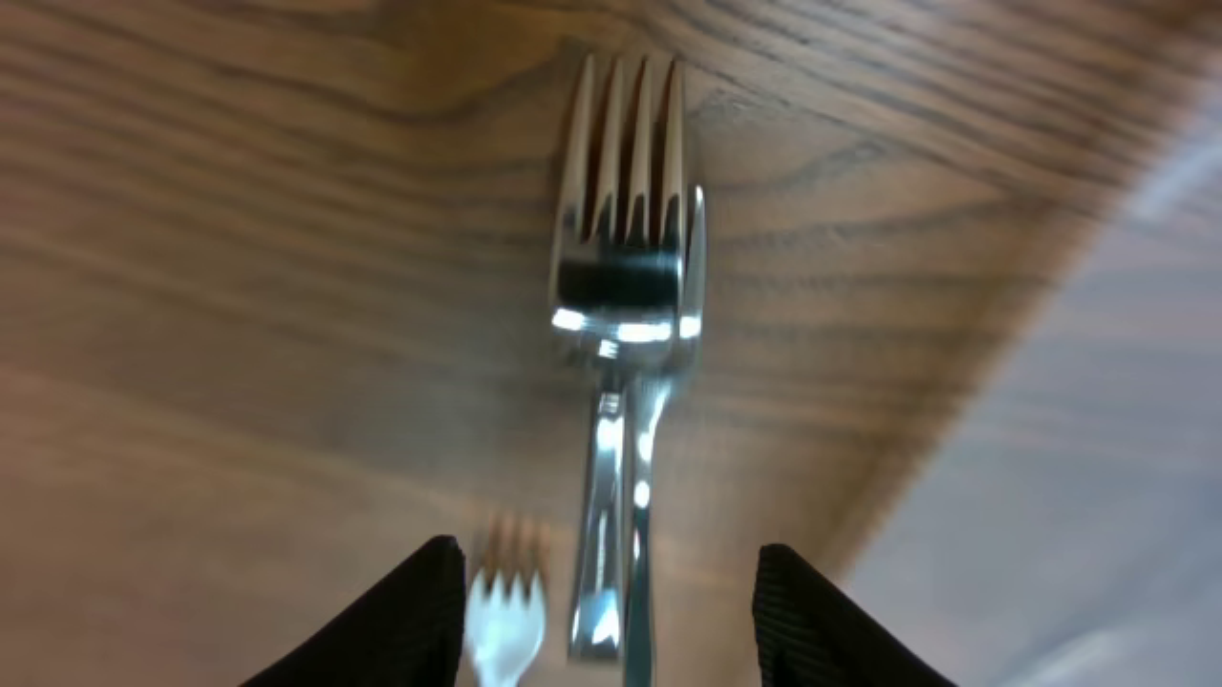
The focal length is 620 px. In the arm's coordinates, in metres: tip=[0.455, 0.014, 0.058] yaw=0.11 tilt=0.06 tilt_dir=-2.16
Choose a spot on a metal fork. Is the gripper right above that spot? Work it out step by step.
Metal fork: pixel (625, 250)
Where the gripper would land: (621, 364)
Error right in the image ≈ 0.001 m
Error up in the image ≈ 0.033 m
Image right, in the arm's axes = (cos(yaw), sin(yaw)) = (cos(0.11), sin(0.11)) = (0.994, 0.110)
Image up, in the arm's axes = (-sin(yaw), cos(yaw)) = (-0.110, 0.994)
Move = error right × image right + error up × image up = 0.001 × (0.994, 0.110) + 0.033 × (-0.110, 0.994) = (-0.003, 0.033) m
Goal = tip + move = (0.455, 0.014) + (-0.003, 0.033) = (0.452, 0.047) m
Distance to move = √((-0.003)² + 0.033²) = 0.033 m
Lined up (within 0.02 m)? 0.033 ≥ 0.02, so no
